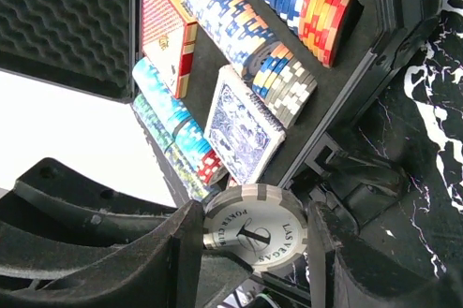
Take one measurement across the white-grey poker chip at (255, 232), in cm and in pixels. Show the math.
Actual size ≈ 3.3 cm
Edges: (255, 183), (255, 270)
Apparent size = 270 - 183 = 87 px
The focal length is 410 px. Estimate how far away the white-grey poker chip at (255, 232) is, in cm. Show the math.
Distance = focal length × actual size / apparent size = 410 × 3.3 / 87 = 15.6 cm
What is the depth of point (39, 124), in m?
0.655
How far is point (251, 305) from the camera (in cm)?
52.0
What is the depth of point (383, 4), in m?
0.165
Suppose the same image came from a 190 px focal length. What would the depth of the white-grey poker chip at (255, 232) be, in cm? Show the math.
Distance = focal length × actual size / apparent size = 190 × 3.3 / 87 = 7.2 cm
